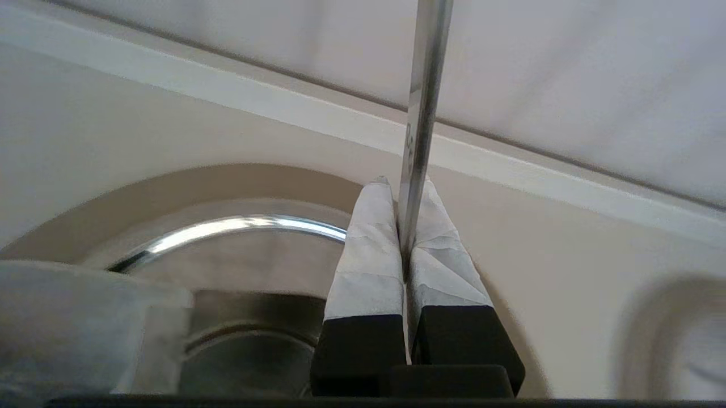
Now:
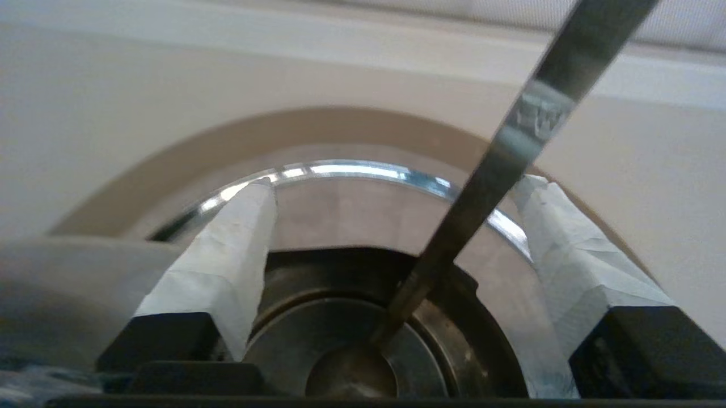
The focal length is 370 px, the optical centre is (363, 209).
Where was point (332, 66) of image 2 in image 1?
[296, 127]
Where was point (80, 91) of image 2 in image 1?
[50, 112]
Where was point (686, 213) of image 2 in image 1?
[561, 294]
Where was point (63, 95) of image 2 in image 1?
[31, 113]
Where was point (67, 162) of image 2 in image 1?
[26, 181]
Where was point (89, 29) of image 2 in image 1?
[68, 53]
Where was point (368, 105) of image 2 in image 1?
[323, 168]
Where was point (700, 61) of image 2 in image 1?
[582, 175]
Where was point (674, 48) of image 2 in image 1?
[566, 161]
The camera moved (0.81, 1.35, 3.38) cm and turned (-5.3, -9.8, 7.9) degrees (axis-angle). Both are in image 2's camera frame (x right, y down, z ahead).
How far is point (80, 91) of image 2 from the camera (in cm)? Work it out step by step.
In image 1: (50, 112)
Lens distortion: small
Without the rotation = (50, 112) rotated by (5.3, 9.8, -7.9) degrees = (129, 125)
Shift in x = 129 - 80 = 49 px
Pixels from centre = 129 - 363 = -234 px
Depth = (focal length · move right - pixels from centre · move ahead) / shift = (370 · 0.81 - (-234) · 3.38) / 49 = (299.7 - (-790.92)) / 49 = 1090.62 / 49 = 22.3 cm
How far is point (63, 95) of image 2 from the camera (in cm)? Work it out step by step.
In image 1: (31, 113)
Lens distortion: small
Without the rotation = (31, 113) rotated by (5.3, 9.8, -7.9) degrees = (115, 128)
Shift in x = 115 - 63 = 52 px
Pixels from centre = 115 - 363 = -248 px
Depth = (focal length · move right - pixels from centre · move ahead) / shift = (370 · 0.81 - (-248) · 3.38) / 52 = (299.7 - (-838.24)) / 52 = 1137.94 / 52 = 21.9 cm
